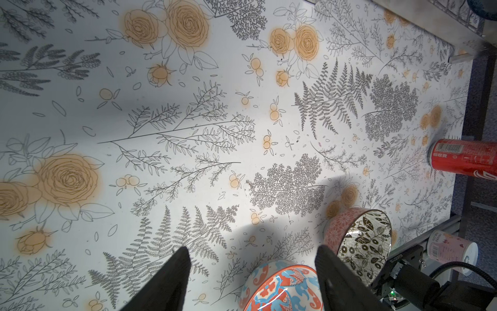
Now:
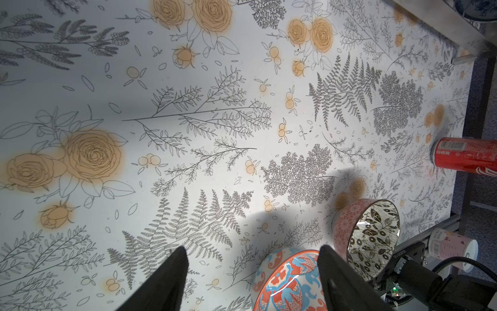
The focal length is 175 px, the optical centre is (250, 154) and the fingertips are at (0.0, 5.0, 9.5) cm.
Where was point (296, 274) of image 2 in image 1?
[286, 286]
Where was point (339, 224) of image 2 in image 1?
[329, 235]
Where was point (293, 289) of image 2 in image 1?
[283, 300]
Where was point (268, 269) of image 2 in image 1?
[253, 286]
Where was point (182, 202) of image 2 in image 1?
[164, 220]
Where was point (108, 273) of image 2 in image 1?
[91, 294]
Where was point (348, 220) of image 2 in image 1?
[337, 231]
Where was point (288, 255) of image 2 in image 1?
[274, 271]
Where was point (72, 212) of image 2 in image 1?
[49, 237]
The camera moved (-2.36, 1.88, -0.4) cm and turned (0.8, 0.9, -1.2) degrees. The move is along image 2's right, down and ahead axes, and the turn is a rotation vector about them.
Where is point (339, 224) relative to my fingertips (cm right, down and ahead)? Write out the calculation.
Same point in image 1: (329, 235)
Lens distortion: small
Corrected for the turn = (329, 235) rotated by (-0.8, -0.9, 1.2) degrees = (324, 239)
Shift in x = 324 − 339 = -15 px
Pixels from centre = 324 − 250 = 74 px
Depth = (focal length × move right − pixels from centre × move ahead) / shift = (175 × (-2.36) − 74 × (-0.4)) / (-15) = (-413 − (-29.6)) / (-15) = -383.4 / (-15) = 25.6 cm
Right of the camera ≈ 13.0 cm
Down from the camera ≈ 9.6 cm
Offset = (right, down, depth) − fingertips = (13.0, 9.6, 25.6) − (0.0, 5.0, 9.5) = (13.0, 4.6, 16.1) cm
Between the fingers? no
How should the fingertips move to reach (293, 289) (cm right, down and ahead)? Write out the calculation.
Same point in image 1: (283, 300)
Lens distortion: small
Corrected for the turn = (283, 300) rotated by (-0.8, -0.9, 1.2) degrees = (277, 304)
Shift in x = 277 − 293 = -16 px
Pixels from centre = 277 − 250 = 27 px
Depth = (focal length × move right − pixels from centre × move ahead) / shift = (175 × (-2.36) − 27 × (-0.4)) / (-16) = (-413 − (-10.8)) / (-16) = -402.2 / (-16) = 25.1 cm
Right of the camera ≈ 6.1 cm
Down from the camera ≈ 18.1 cm
Offset = (right, down, depth) − fingertips = (6.1, 18.1, 25.1) − (0.0, 5.0, 9.5) = (6.1, 13.1, 15.6) cm
Between the fingers? no
